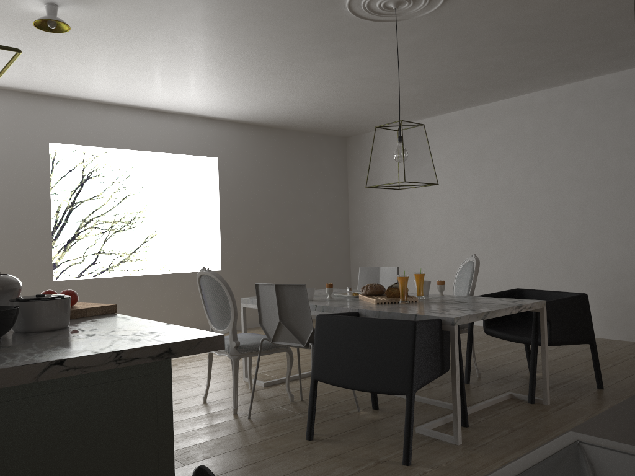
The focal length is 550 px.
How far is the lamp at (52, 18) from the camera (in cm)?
319.0
